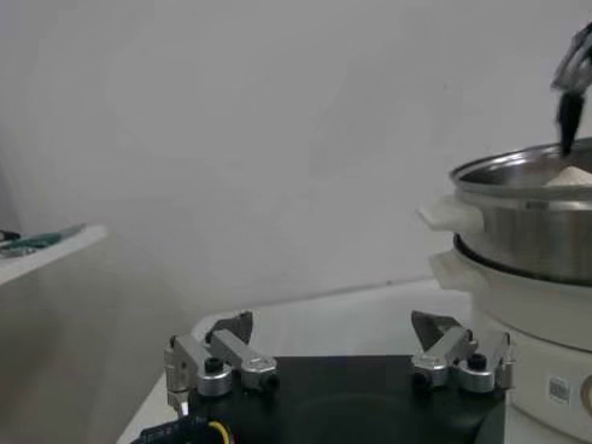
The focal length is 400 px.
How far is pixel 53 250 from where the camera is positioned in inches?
20.33

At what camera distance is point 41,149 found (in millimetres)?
725

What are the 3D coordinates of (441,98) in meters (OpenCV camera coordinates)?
(0.237, -0.200, 0.633)

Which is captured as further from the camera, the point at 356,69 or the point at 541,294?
the point at 356,69

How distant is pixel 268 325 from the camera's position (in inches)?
25.52

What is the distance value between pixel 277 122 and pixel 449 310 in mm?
405

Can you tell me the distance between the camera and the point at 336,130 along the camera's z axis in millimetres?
663

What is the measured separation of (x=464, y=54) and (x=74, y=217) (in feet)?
2.413

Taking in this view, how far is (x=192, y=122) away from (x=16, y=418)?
2.431 ft

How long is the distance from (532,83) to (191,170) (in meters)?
0.582

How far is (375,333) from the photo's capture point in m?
0.557

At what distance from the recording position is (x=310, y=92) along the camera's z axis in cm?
65.4

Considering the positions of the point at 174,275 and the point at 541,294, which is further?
the point at 174,275

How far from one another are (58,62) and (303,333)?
2.015 ft

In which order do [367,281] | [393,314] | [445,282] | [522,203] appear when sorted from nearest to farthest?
[522,203] < [445,282] < [393,314] < [367,281]

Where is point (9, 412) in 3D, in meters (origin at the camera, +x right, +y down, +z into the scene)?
(-0.609, 0.404, 0.856)

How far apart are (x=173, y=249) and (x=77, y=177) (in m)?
0.212

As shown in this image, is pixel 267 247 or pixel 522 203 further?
pixel 267 247

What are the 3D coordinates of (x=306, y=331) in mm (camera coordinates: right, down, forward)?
(17, 166, 600)

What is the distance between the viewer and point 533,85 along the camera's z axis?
61.2cm

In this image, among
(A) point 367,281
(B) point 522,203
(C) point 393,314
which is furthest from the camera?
(A) point 367,281

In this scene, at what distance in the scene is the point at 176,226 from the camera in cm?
72.8

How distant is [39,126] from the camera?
0.718 meters
